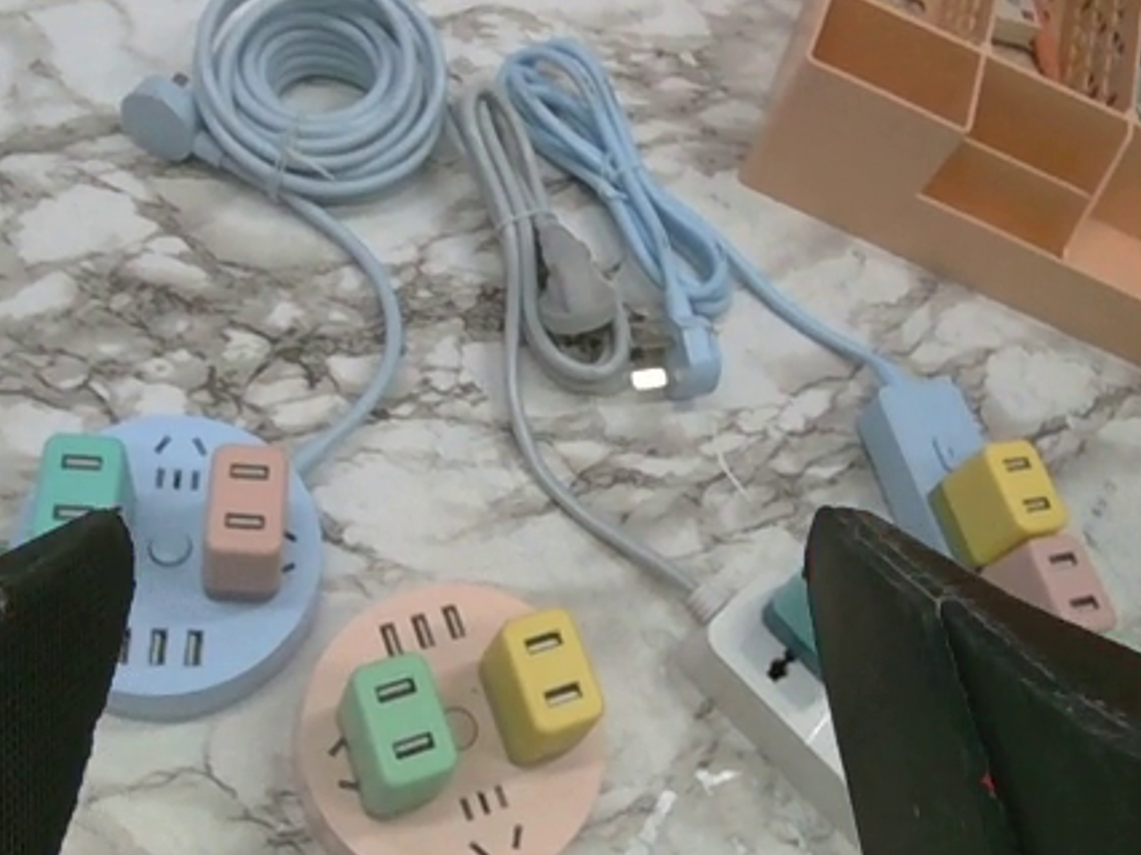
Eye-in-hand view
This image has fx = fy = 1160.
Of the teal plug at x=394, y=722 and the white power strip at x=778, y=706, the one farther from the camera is the white power strip.
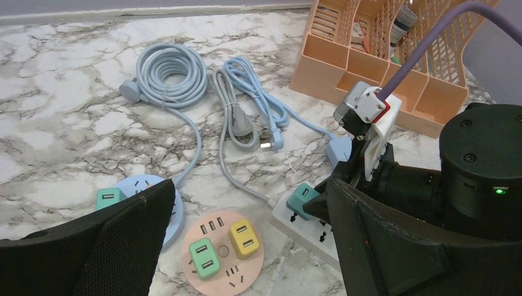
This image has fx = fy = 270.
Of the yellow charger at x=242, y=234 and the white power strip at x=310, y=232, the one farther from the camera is the white power strip.
